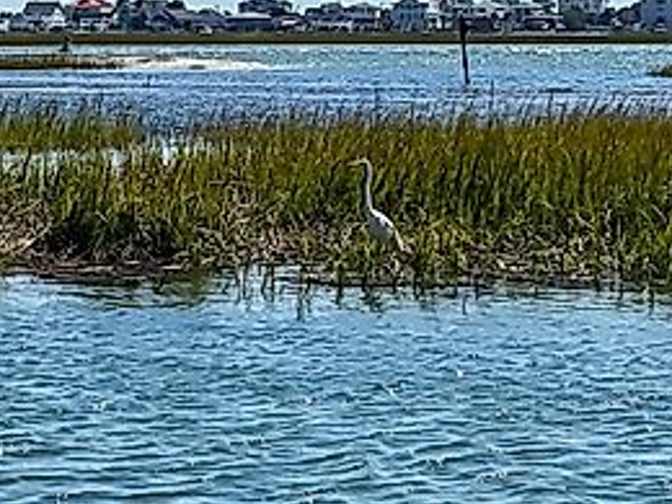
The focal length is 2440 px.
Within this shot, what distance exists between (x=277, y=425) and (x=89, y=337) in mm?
3892

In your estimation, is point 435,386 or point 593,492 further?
point 435,386

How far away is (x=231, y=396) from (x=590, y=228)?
7.88 metres

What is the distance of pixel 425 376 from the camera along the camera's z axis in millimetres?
17902

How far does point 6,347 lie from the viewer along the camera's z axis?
18790mm

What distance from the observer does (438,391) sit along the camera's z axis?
679 inches

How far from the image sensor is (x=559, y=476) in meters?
14.5

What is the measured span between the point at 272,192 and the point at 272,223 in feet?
2.94

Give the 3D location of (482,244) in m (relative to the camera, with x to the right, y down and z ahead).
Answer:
(1.42, -0.08, 23.92)

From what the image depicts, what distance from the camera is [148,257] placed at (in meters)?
23.7

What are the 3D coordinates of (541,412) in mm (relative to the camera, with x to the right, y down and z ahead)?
(1374, 1073, 16564)

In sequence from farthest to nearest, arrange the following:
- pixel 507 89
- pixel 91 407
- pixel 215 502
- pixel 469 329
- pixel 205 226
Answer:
pixel 507 89 > pixel 205 226 > pixel 469 329 > pixel 91 407 > pixel 215 502

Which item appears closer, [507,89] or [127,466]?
[127,466]

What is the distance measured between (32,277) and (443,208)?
14.7ft

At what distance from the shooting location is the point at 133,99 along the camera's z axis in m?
62.3

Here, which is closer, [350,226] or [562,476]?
[562,476]

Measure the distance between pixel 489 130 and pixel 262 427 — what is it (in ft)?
39.9

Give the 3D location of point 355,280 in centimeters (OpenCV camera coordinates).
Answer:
(18, 26, 2288)

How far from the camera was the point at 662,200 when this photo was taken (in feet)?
80.2

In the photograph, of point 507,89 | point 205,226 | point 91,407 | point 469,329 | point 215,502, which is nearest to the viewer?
point 215,502

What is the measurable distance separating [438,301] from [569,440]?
6.36 meters

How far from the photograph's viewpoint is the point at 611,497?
13979 mm

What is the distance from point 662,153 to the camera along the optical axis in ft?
86.2
